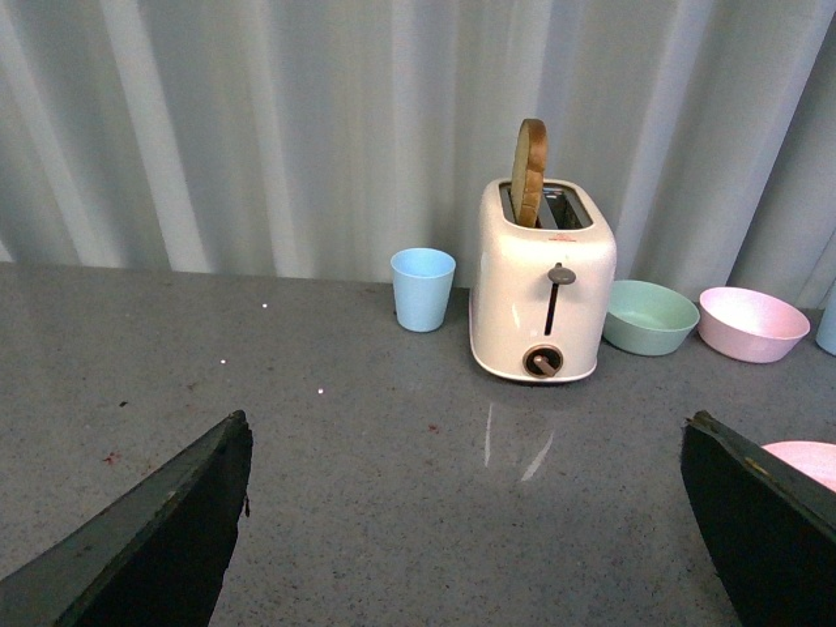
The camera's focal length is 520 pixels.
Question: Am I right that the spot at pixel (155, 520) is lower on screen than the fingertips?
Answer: Yes.

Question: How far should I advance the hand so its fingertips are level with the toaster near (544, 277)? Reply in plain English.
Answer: About 35.9 centimeters along the axis.

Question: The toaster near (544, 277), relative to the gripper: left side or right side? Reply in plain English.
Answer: Should be right.

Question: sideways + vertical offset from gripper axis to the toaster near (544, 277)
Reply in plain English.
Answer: It's 10.8 centimeters right and 13.6 centimeters down in the gripper's frame.

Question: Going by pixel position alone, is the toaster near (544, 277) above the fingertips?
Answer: Yes.

